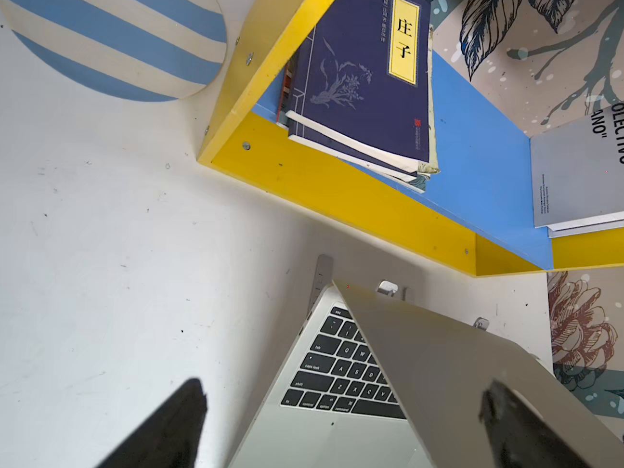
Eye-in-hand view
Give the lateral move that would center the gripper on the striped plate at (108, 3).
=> For the striped plate at (108, 3): 9.7 inches left.
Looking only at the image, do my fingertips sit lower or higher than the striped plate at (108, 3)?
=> The fingertips are lower in the image.
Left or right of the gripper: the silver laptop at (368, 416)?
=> Easy: right.
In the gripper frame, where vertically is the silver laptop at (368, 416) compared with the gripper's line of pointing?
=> Looks like 9.8 inches down.
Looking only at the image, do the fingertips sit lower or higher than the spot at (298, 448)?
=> In the image, the fingertips appear higher than the spot at (298, 448).
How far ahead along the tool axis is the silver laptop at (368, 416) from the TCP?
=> 6.0 inches more.
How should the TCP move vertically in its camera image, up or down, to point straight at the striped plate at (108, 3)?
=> Direction: up.
